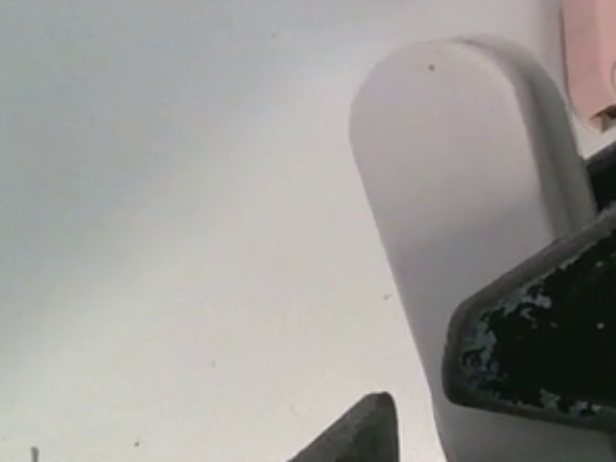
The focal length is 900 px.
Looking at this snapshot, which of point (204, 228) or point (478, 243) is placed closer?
point (478, 243)

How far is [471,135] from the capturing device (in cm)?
10.8

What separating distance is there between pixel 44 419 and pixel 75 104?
89 millimetres

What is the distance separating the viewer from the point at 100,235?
0.887 feet

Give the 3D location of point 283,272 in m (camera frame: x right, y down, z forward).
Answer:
(-0.006, 0.013, 0.292)

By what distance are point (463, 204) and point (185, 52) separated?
0.204 meters

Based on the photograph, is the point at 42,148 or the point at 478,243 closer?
the point at 478,243

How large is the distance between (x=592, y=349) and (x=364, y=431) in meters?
0.035

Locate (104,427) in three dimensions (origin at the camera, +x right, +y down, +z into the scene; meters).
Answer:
(-0.052, 0.053, 0.255)

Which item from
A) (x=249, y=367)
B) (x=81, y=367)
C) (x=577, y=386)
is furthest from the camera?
(x=249, y=367)

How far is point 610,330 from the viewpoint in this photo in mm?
100

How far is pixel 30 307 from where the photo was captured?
0.840 ft

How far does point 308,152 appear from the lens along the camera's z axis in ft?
1.014

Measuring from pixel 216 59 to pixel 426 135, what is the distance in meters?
0.201

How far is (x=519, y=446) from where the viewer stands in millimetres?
117

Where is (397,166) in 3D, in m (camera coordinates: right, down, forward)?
(0.011, -0.008, 0.113)

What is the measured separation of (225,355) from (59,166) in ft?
0.224

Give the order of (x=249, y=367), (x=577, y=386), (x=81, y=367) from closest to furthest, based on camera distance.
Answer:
(x=577, y=386) → (x=81, y=367) → (x=249, y=367)

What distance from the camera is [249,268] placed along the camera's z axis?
0.943ft

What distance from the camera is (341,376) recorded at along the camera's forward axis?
0.291 m

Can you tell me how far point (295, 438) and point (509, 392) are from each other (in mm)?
181

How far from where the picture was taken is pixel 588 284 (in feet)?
0.324
